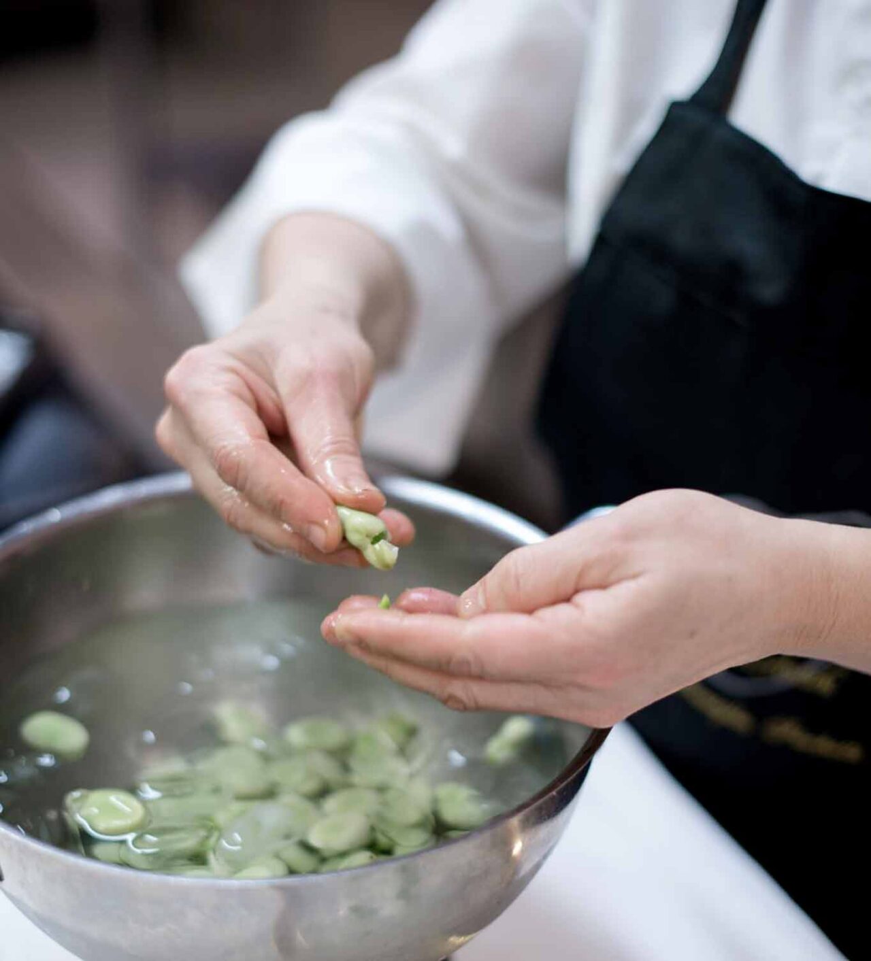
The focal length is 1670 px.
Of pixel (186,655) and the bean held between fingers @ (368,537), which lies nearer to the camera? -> The bean held between fingers @ (368,537) is the nearer one.
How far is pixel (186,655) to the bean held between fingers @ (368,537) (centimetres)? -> ~12.8 cm
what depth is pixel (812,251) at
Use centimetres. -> About 68.2 cm from the camera.
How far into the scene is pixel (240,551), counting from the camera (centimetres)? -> It's 66.6 cm away.
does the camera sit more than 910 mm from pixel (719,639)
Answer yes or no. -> No
